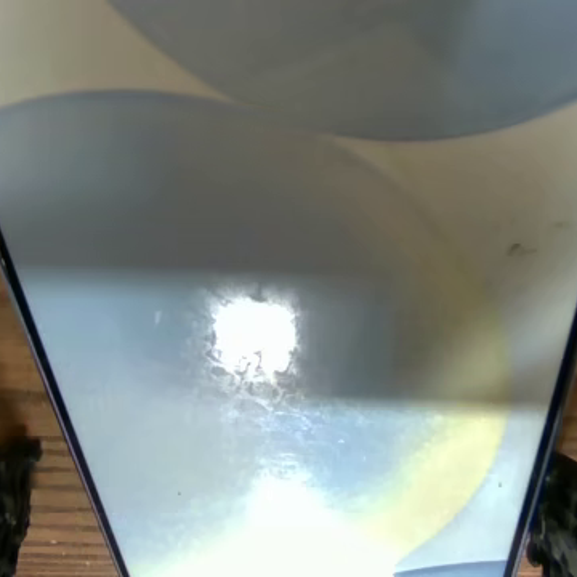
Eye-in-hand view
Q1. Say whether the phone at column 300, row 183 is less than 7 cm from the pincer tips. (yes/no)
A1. yes

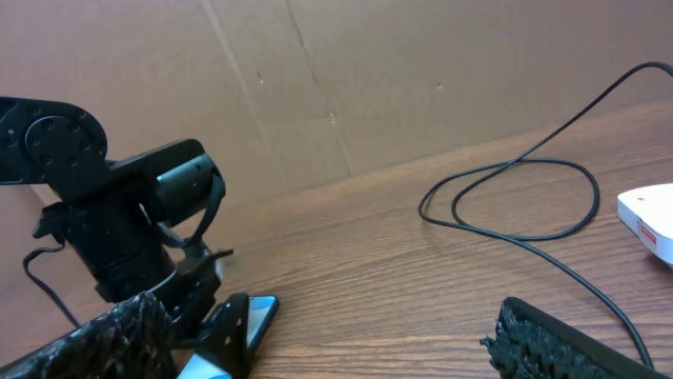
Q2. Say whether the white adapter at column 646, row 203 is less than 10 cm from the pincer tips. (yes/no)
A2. no

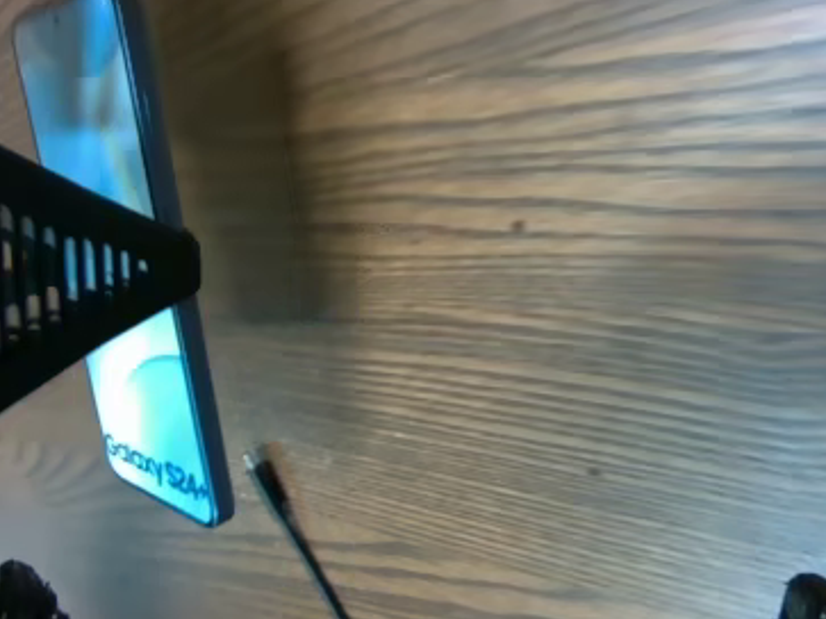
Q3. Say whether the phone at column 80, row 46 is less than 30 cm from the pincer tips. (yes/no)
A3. yes

